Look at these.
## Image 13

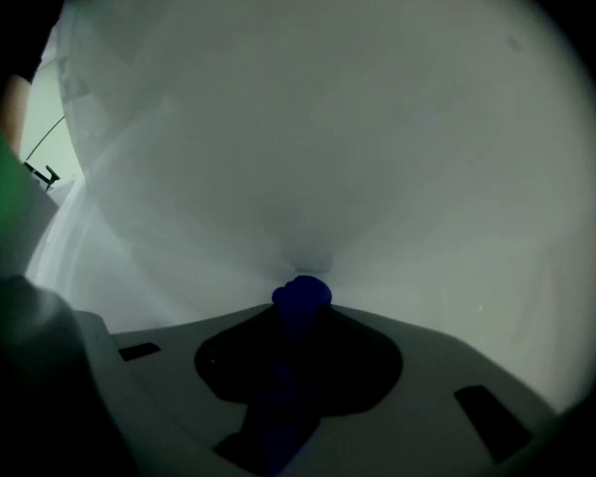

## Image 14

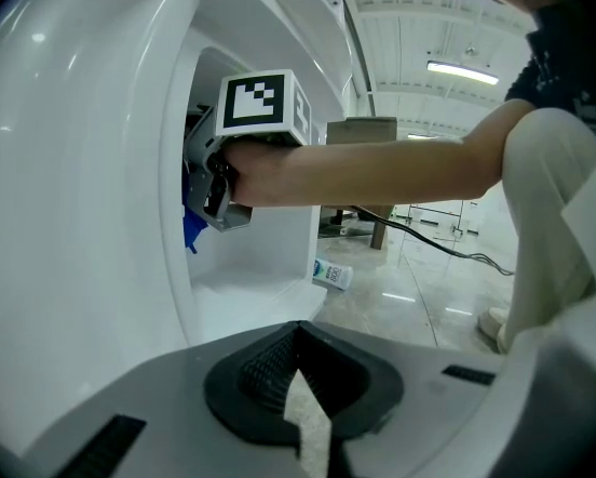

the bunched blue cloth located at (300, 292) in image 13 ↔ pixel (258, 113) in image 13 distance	11.6 cm
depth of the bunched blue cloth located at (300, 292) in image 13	9.6 cm
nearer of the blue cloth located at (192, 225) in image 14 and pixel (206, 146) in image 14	pixel (206, 146) in image 14
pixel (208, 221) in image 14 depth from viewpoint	15.7 cm
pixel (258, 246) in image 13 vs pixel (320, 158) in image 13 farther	pixel (258, 246) in image 13
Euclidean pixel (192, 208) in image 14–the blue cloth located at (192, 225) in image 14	2.6 cm
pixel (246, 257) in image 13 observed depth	10.0 cm
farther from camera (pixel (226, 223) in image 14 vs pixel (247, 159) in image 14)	pixel (226, 223) in image 14
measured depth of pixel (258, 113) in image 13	6.9 cm
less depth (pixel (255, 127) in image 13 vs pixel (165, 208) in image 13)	pixel (255, 127) in image 13
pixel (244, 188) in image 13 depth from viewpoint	8.5 cm
